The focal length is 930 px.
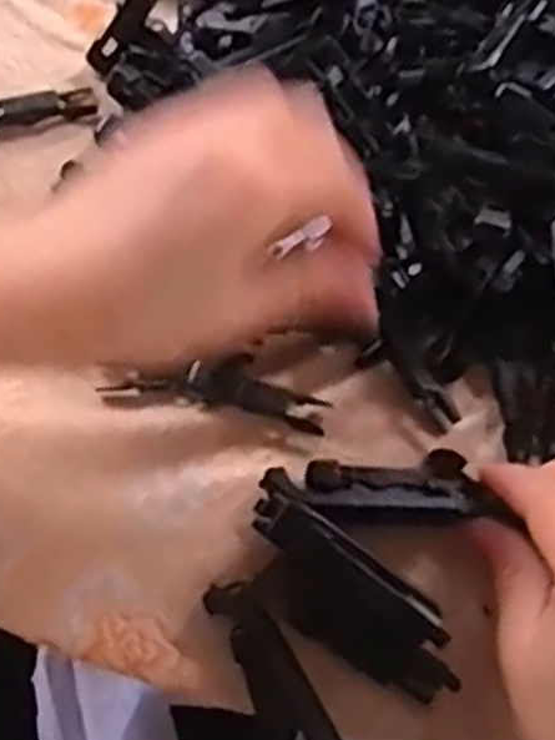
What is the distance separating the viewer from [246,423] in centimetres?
35.7

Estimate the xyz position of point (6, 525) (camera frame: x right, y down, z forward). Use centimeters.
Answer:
(-10.1, 5.8, 33.9)

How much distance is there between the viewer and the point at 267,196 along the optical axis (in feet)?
0.891

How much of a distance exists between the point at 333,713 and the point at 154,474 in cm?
10.7

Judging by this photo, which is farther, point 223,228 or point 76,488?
point 76,488

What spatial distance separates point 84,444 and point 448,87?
0.663ft

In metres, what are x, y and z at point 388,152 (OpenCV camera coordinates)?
(0.043, -0.085, 0.367)

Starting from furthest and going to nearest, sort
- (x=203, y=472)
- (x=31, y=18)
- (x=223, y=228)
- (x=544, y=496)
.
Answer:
(x=31, y=18), (x=203, y=472), (x=544, y=496), (x=223, y=228)

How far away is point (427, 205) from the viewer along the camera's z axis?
357mm

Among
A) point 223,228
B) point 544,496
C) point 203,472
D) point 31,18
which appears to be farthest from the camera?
point 31,18

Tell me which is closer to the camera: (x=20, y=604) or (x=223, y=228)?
(x=223, y=228)

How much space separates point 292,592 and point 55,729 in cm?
28.8

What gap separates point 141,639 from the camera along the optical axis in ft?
1.068

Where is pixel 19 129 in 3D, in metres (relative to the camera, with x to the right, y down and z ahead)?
(-0.114, -0.106, 0.404)

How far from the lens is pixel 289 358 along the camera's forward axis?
364mm

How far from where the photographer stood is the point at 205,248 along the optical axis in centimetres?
27.2

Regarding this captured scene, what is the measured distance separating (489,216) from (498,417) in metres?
0.080

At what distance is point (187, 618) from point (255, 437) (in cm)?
7.2

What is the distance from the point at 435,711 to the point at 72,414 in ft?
0.561

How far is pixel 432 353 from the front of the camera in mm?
362

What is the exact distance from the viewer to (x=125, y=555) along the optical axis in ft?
1.105

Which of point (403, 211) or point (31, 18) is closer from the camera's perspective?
point (403, 211)

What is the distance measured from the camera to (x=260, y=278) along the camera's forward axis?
0.940 ft
